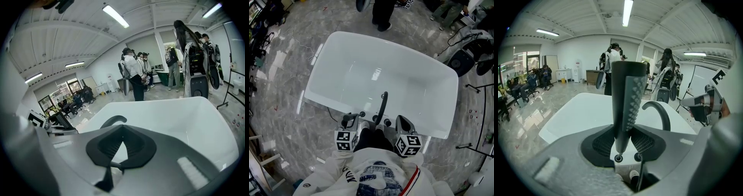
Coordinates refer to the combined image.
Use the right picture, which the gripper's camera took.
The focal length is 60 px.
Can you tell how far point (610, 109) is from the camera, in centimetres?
The camera sees point (610, 109) at a depth of 59 cm.
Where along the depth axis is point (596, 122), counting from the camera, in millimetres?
In camera coordinates, point (596, 122) has a depth of 414 mm.
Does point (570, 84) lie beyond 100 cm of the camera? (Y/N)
Y
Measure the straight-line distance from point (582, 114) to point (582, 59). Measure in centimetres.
Measured in 3D, the distance from point (582, 114) to point (582, 59) is 338 cm.
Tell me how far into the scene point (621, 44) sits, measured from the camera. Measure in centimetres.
The estimated depth of point (621, 44) from the camera is 238 cm.
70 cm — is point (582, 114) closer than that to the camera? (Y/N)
Y
